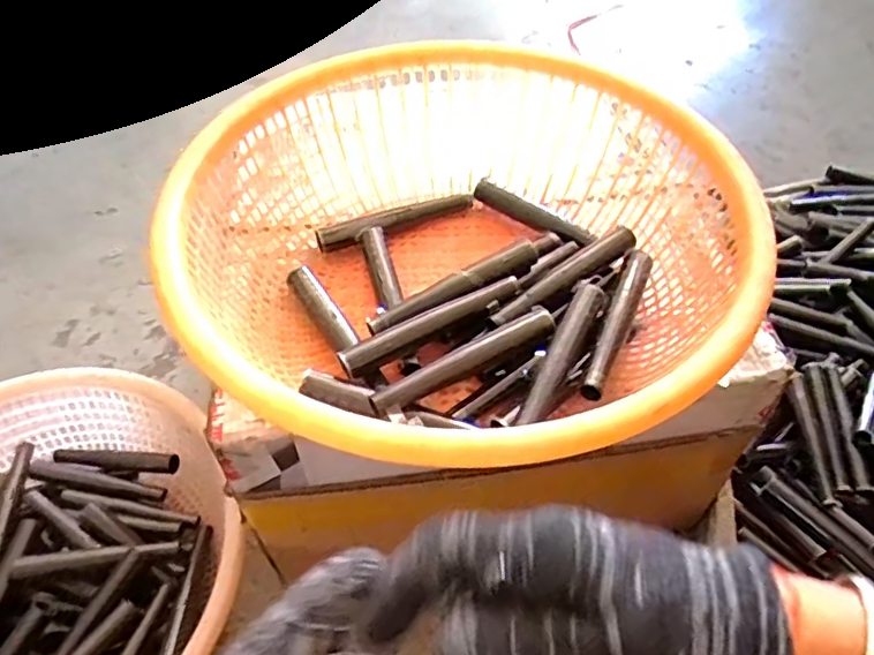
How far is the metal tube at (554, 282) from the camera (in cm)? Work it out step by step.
Endpoints: (493, 322), (632, 233)
True span ~ 13.0 cm
Span in the image = sqrt((632 - 493)**2 + (322 - 233)**2) = 165 px
Focal length ~ 660 px
Distance from the camera = focal length * true span / span in the image = 660 * 13.0 / 165 = 52.0 cm
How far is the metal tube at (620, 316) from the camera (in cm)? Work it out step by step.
Endpoints: (642, 251), (590, 400)
True span ~ 11.8 cm
Span in the image = sqrt((642 - 590)**2 + (400 - 251)**2) = 158 px
Distance from the camera = focal length * true span / span in the image = 660 * 11.8 / 158 = 49.3 cm
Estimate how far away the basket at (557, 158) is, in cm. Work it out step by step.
Endpoints: (150, 254), (775, 254)
True span ~ 47.2 cm
Span in the image = 775 - 150 = 625 px
Distance from the camera = focal length * true span / span in the image = 660 * 47.2 / 625 = 49.8 cm
